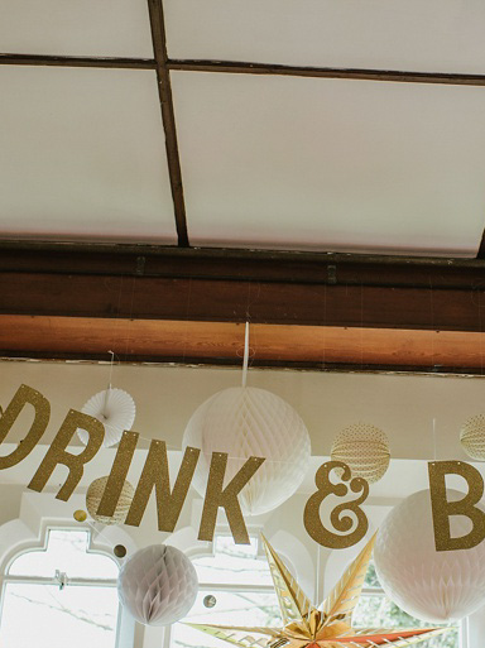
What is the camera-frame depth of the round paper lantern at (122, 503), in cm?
307.2
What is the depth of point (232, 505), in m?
2.693
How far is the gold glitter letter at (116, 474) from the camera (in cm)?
269.7
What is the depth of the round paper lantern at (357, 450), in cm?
300.4
